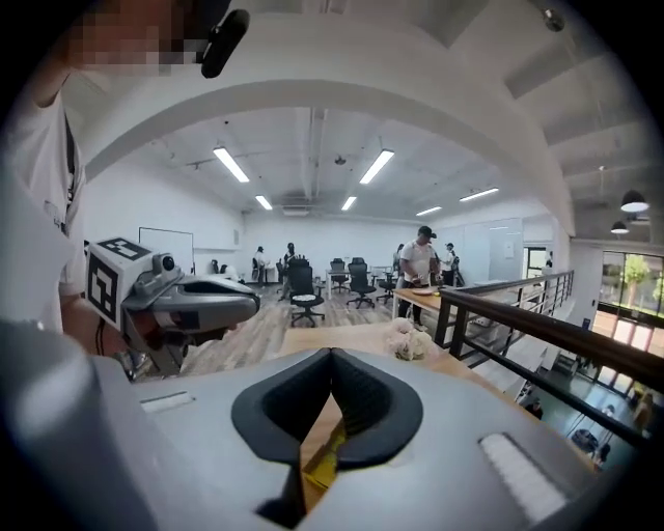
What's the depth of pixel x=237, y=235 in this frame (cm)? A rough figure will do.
Close to 536 centimetres.
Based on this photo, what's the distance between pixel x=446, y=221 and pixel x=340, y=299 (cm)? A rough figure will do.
roughly 506 centimetres
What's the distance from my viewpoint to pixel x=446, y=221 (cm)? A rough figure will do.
Approximately 515 centimetres.
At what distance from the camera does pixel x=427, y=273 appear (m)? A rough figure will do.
Roughly 2.14 metres from the viewpoint.
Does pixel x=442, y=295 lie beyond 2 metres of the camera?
No.
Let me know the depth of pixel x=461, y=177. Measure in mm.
It's 3557 millimetres away.
